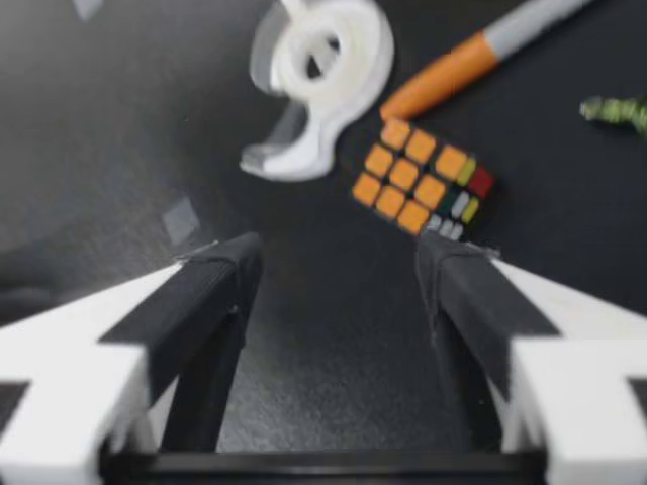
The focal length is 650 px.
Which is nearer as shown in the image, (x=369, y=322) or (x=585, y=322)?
(x=585, y=322)

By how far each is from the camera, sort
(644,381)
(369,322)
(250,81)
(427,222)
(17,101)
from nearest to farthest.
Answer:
(644,381) < (427,222) < (369,322) < (250,81) < (17,101)

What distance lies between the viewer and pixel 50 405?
60mm

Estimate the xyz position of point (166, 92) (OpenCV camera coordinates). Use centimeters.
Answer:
(-8.3, -8.6, 34.7)

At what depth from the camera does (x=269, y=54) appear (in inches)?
11.98

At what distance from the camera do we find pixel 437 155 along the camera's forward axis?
22.7 cm

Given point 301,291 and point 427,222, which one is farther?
point 301,291

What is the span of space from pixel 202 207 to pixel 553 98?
17.1cm

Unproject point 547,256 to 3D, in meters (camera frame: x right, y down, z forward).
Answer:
(0.083, 0.002, 0.235)

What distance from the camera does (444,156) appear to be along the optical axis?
22.5 cm

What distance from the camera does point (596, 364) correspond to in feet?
0.211

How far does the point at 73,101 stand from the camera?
1.267 ft

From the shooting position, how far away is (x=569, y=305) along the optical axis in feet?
0.257

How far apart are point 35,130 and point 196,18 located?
13.4 cm

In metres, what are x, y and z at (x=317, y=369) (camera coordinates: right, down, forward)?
(-0.001, 0.050, 0.276)

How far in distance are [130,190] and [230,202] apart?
0.070 metres

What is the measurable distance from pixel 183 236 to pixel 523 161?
0.556 feet

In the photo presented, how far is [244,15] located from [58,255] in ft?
0.566

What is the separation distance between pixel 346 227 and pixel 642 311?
11.9 cm

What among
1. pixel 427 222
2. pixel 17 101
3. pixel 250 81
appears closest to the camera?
pixel 427 222

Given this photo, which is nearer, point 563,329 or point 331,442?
point 563,329

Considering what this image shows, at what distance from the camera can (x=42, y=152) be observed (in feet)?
1.291

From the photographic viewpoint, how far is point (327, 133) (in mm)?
283
